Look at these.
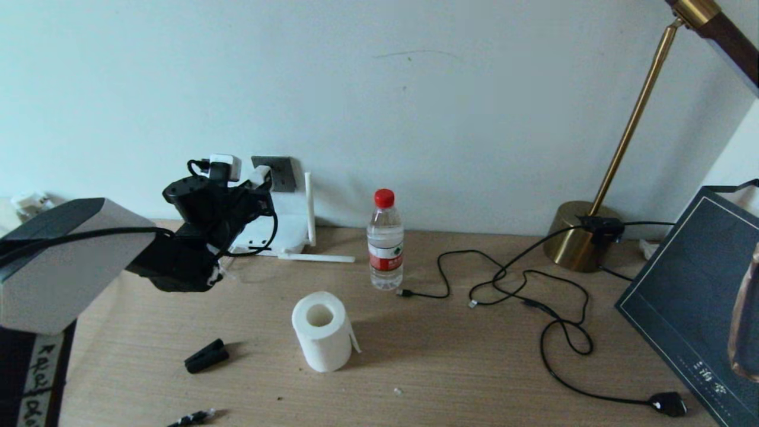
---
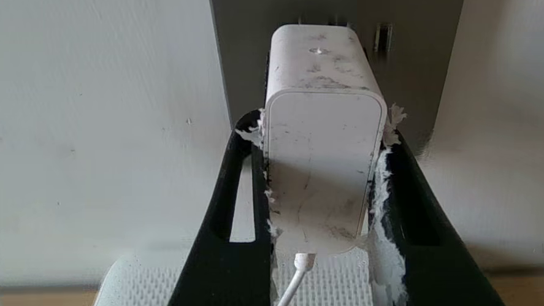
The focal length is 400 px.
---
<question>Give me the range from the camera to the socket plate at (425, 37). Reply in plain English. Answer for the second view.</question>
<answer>14.3 cm or so.</answer>
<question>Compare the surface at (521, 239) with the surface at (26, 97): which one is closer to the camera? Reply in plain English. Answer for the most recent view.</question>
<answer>The surface at (26, 97), I think.</answer>
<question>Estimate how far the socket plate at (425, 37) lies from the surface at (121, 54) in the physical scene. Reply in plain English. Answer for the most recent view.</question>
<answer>roughly 11.6 cm</answer>
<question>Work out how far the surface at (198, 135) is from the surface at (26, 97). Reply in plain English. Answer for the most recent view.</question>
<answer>7.4 cm or so.</answer>
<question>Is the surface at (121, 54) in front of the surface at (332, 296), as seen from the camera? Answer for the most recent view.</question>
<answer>Yes.</answer>
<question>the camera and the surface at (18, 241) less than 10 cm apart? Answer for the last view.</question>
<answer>No.</answer>
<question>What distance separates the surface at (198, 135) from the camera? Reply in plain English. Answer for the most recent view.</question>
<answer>18.4 cm or so.</answer>
